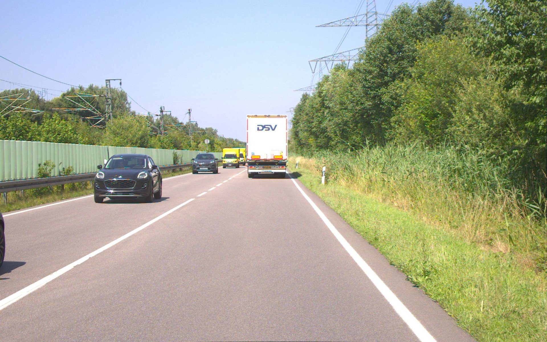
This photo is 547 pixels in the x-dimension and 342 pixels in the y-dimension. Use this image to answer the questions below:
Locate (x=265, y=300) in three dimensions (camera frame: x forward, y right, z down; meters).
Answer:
(10.20, -0.06, 1.38)

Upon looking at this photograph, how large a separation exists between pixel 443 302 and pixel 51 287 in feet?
14.6

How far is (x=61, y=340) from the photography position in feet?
26.3

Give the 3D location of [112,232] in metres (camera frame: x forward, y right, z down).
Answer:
(19.20, -3.13, 1.26)

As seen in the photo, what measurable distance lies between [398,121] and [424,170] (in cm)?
1891

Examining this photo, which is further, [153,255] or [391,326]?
[153,255]

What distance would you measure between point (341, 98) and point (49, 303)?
64276 millimetres

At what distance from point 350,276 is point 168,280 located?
2.31m

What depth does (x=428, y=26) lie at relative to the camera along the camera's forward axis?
48995mm

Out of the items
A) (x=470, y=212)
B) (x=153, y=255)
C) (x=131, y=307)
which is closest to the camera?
(x=131, y=307)

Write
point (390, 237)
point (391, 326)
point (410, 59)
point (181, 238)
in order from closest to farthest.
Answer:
point (391, 326) → point (390, 237) → point (181, 238) → point (410, 59)

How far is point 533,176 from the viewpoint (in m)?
25.2

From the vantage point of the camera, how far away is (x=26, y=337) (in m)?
8.15

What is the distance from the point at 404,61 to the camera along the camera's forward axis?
48.8 meters

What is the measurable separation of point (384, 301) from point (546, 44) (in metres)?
13.8

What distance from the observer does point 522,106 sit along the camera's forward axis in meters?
24.2

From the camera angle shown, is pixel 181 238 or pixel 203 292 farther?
pixel 181 238

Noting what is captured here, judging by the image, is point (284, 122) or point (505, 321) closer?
point (505, 321)

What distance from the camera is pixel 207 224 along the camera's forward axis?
20.9 meters

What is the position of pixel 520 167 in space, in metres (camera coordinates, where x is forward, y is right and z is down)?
(25.42, 6.47, -0.01)

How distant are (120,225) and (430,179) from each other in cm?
919

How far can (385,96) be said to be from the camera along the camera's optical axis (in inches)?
1978

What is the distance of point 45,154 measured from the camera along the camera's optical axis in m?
32.8
